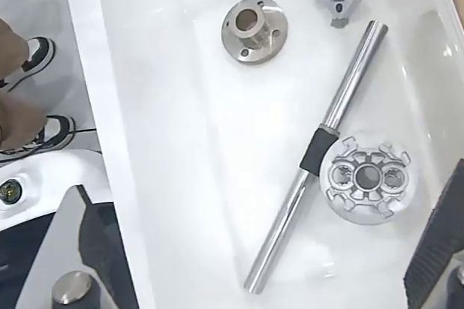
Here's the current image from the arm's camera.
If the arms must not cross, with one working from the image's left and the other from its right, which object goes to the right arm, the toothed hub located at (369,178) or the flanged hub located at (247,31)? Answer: the toothed hub
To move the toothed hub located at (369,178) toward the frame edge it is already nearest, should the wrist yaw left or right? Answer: left
